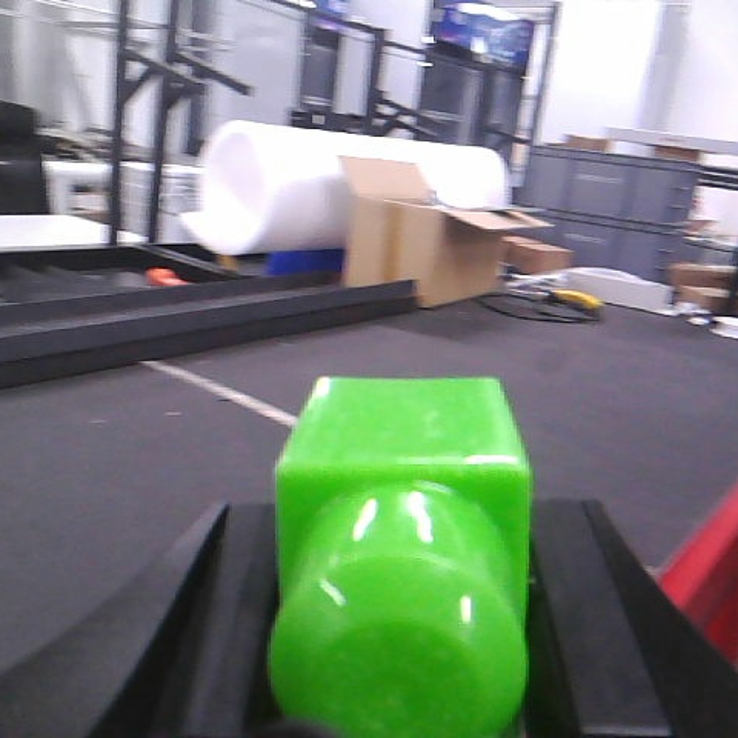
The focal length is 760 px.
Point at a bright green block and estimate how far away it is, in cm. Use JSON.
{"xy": [402, 492], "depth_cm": 9.7}
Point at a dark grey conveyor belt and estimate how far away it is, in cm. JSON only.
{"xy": [73, 478], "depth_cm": 86.2}
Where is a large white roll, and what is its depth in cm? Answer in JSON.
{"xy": [303, 185], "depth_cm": 193.5}
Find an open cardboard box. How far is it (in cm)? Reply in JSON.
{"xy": [425, 248], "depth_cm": 180.7}
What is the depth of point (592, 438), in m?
1.15
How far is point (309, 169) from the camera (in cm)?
194.3
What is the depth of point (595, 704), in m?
0.07
